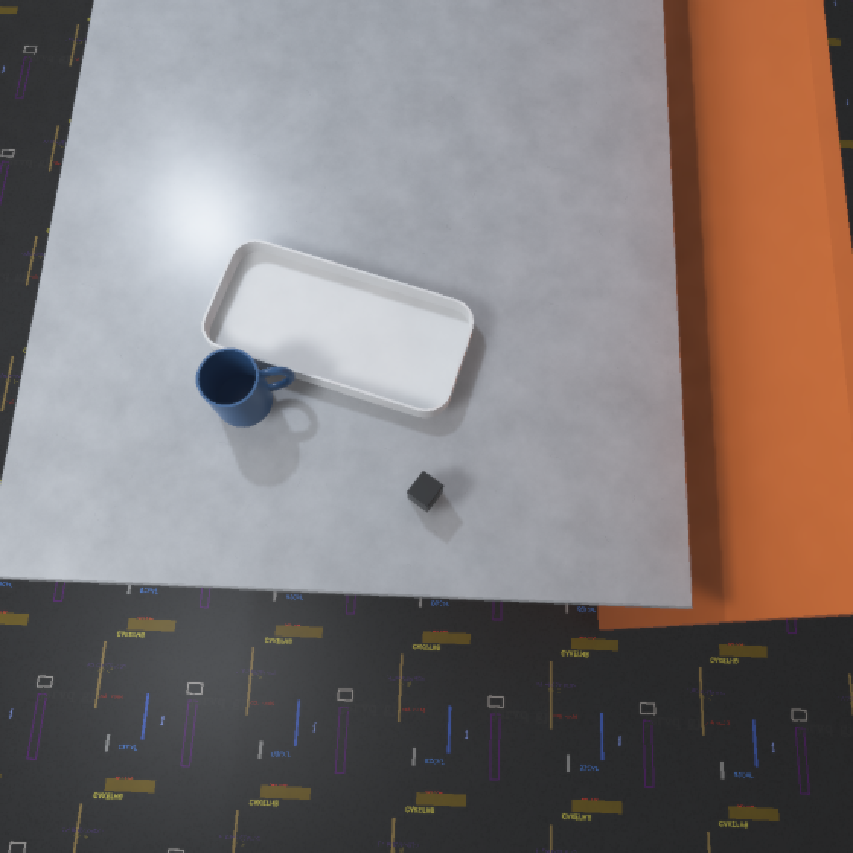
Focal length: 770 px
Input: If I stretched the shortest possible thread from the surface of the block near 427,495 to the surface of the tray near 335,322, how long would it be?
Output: 8 centimetres
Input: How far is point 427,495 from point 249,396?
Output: 23 centimetres
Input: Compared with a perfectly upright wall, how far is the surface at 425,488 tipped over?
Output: 90°
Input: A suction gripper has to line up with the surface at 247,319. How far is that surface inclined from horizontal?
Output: 0°
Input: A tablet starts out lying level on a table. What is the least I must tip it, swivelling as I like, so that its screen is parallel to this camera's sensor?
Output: 16°
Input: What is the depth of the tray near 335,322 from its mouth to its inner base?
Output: 3 centimetres
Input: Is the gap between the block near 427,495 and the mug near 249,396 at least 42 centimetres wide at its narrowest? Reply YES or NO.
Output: NO
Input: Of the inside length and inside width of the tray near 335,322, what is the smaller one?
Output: 15 centimetres
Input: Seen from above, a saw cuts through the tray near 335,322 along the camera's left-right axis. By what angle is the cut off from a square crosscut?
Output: 73°
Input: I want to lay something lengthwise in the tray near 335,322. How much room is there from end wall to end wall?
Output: 32 centimetres
